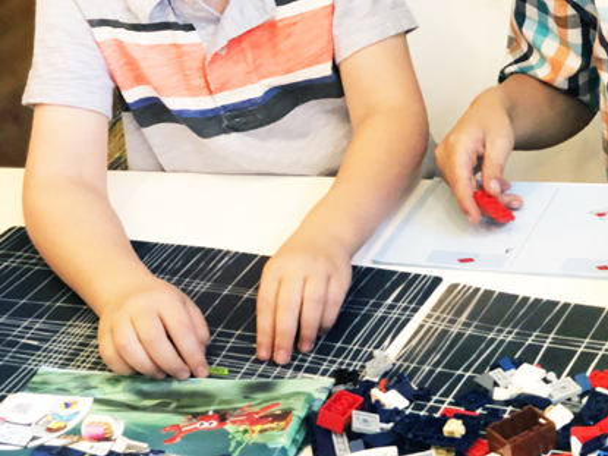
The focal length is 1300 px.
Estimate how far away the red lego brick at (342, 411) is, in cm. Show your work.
Edge pixels: (350, 391), (324, 428)
Real size ≈ 2.6 cm
Size in the image = √((350 − 324)² + (428 − 391)²) = 45 px
Distance = focal length × real size ÷ size in the image = 1300 × 2.6 ÷ 45 = 75.1 cm
